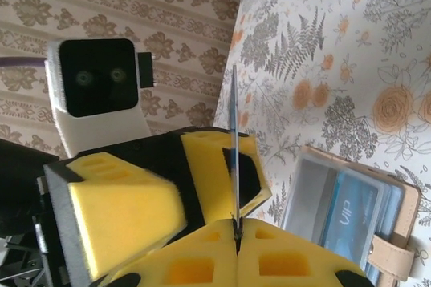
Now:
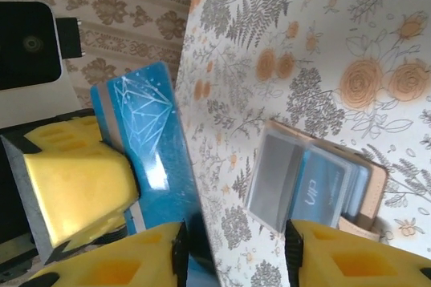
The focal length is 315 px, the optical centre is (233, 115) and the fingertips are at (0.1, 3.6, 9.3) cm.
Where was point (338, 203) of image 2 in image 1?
[371, 222]
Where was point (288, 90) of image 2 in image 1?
[323, 118]
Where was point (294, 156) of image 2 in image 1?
[328, 179]
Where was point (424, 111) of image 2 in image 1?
out of view
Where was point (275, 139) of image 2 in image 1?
[310, 163]
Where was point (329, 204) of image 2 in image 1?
[363, 224]
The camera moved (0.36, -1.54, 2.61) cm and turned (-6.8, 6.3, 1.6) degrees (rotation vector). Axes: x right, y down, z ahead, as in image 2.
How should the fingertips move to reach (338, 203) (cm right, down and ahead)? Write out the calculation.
In image 1: (371, 222)
Lens distortion: small
With the camera's turn undone = (371, 222) rotated by (6.8, -6.3, -1.6) degrees = (330, 175)
Parallax in y = 175 - 203 = -28 px
Pixels from centre = 175 - 115 = 60 px
Depth = (focal length × move down - pixels from centre × move ahead) / parallax = (315 × (-1.54) - 60 × 2.61) / (-28) = (-485.1 - 156.6) / (-28) = -641.7 / (-28) = 22.9 cm
Right of the camera = (x - centre x) × depth / focal length = (338 - 233) × 22.9 / 315 = 7.6 cm
Down from the camera = (y - centre y) × depth / focal length = (203 - 115) × 22.9 / 315 = 6.4 cm
Offset = (right, down, depth) - fingertips = (7.6, 6.4, 22.9) - (0.1, 3.6, 9.3) = (7.5, 2.8, 13.6) cm
If I closed now, would that point be between the fingertips? no
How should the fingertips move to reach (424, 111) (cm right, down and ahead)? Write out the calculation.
In image 1: out of view, so can't triangulate
Depth ≈ 20.0 cm
Right of the camera ≈ 12.3 cm
Down from the camera ≈ -0.3 cm
Offset = (right, down, depth) - fingertips = (12.3, -0.3, 20.0) - (0.1, 3.6, 9.3) = (12.2, -3.9, 10.7) cm
If I closed now, would that point be between the fingertips? no
